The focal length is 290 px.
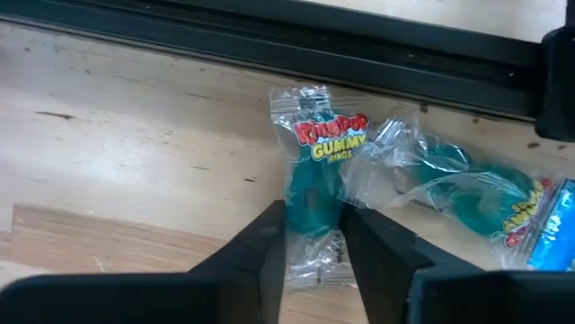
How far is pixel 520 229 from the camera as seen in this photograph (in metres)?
0.09

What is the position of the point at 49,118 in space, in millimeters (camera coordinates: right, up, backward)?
(-89, 16, -105)

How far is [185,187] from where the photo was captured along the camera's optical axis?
0.10m

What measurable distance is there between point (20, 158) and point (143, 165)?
49mm

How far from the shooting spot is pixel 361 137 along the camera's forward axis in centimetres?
8.6

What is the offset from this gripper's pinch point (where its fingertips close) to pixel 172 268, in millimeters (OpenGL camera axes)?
(-56, -22, 0)

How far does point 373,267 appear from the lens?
0.256 feet

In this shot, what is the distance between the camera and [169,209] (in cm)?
10.6

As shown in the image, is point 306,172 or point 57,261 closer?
point 306,172

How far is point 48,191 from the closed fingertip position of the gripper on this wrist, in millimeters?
104

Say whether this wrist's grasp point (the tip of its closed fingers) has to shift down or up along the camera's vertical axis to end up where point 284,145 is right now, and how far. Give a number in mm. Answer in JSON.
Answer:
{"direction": "up", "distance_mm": 24}

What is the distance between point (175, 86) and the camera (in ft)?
0.33

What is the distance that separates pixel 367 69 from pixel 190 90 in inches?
2.30

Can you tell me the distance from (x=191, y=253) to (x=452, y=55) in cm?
10.8

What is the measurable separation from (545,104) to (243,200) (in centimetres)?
9.5

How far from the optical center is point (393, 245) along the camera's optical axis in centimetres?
7.0

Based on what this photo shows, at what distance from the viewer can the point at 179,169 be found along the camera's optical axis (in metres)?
0.10

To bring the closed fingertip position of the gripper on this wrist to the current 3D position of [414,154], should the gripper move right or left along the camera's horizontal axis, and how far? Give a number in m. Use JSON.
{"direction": "right", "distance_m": 0.026}

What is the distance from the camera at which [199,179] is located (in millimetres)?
103

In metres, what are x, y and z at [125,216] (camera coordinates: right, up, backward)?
(-0.063, -0.020, -0.108)

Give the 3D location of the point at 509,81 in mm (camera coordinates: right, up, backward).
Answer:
(63, 24, -84)

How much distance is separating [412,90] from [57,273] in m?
0.15

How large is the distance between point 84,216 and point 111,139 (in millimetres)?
32

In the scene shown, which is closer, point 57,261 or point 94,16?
point 94,16

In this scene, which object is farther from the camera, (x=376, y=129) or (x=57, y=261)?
(x=57, y=261)
